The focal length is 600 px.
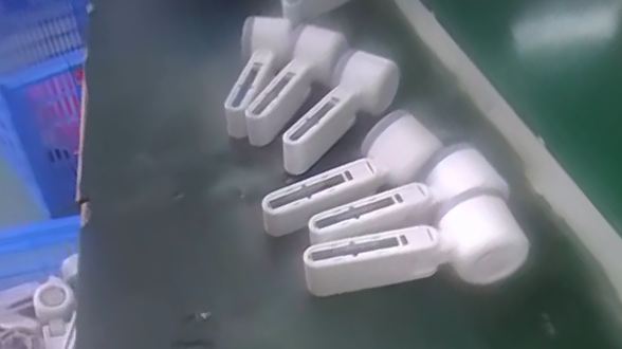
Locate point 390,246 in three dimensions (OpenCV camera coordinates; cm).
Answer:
(5.9, 5.3, 43.7)

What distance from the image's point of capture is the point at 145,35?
2.339ft

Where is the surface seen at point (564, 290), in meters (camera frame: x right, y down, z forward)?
(0.188, 0.086, 0.442)

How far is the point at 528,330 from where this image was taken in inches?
16.77

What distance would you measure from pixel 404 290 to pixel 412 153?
0.118 meters

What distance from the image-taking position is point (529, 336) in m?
0.424

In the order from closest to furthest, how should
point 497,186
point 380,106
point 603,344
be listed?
point 603,344 → point 497,186 → point 380,106

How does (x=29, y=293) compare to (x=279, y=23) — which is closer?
(x=279, y=23)

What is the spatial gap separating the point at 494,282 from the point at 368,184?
122 mm

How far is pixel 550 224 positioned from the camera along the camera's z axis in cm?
46.9

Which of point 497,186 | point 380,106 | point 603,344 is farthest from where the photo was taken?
point 380,106

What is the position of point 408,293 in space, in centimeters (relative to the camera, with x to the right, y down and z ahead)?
(7.1, 8.7, 43.5)

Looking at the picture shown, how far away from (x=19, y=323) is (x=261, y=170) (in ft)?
1.722

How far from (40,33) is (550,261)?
3.235 feet

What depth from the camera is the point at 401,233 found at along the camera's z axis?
1.460 feet

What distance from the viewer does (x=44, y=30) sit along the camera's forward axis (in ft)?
3.511

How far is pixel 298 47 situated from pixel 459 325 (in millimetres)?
313

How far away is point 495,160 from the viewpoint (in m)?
0.510

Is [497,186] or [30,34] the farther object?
[30,34]

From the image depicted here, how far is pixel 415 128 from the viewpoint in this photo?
502 mm

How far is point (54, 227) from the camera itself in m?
0.865

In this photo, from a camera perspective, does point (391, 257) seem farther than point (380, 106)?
No

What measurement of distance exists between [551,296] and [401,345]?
0.404 ft
